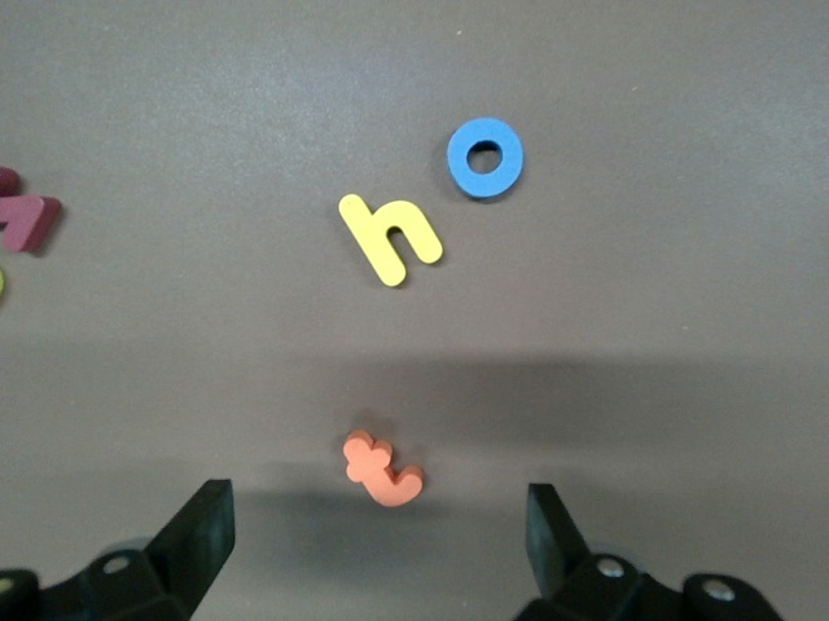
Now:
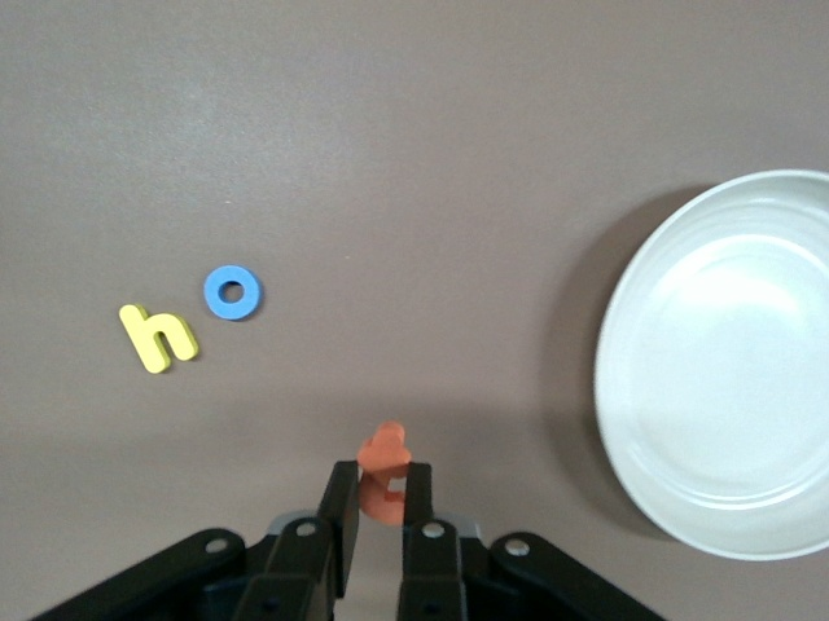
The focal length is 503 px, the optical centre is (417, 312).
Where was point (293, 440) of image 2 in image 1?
[584, 360]
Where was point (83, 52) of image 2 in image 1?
out of view
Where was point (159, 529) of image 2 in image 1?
[419, 495]
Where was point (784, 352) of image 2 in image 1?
out of view
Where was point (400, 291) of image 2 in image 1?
[720, 128]
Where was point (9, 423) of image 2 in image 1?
[222, 373]
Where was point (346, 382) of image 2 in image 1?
[651, 270]
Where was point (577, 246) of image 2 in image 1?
out of view
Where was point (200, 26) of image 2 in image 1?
out of view
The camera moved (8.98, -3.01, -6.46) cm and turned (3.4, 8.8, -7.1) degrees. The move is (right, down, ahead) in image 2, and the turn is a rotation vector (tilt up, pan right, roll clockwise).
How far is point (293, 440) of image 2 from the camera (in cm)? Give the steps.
Same point in image 1: (584, 360)
Lens distortion: small
Corrected for the turn = (584, 360) rotated by (-3.4, -8.8, 7.1) degrees = (494, 403)
Disparity in x = 494 − 293 = 201 px
Pixels from centre = 494 − 417 = 77 px
Depth = (focal length × move right − pixels from centre × move ahead) / disparity = (503 × 8.98 − 77 × (-6.46)) / 201 = (4516.94 − (-497.42)) / 201 = 5014.36 / 201 = 24.9 cm
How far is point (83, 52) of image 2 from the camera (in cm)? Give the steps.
Same point in image 1: out of view, so can't triangulate
Depth by eye ≈ 22.5 cm
